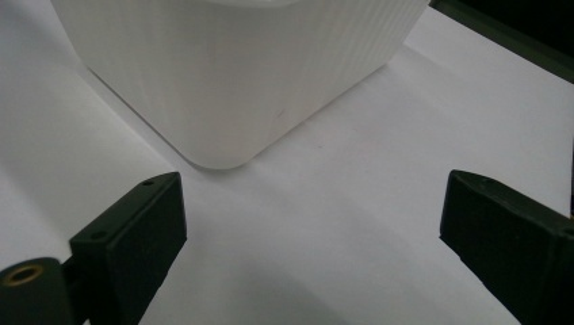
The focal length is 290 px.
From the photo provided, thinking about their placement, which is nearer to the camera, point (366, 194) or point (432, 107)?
point (366, 194)

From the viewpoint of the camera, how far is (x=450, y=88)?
0.284 metres

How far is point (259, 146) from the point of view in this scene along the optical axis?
0.156m

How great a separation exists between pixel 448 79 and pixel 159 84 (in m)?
0.283

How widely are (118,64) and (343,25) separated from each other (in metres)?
0.106

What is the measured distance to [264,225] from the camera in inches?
5.87

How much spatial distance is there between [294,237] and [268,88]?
76 mm

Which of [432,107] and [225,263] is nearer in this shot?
[225,263]

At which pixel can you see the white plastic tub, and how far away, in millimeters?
(232,75), 102 millimeters

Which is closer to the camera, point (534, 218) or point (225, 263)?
point (534, 218)

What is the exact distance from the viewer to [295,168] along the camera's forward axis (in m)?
0.176

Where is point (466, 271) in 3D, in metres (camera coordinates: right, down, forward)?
(0.101, 0.061, 0.164)

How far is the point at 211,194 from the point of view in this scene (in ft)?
0.500

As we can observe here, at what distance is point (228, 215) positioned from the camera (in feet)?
0.484

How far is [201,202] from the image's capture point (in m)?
0.148

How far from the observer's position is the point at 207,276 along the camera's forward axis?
0.128 metres

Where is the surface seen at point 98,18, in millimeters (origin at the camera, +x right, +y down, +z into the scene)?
(-79, -61, 123)
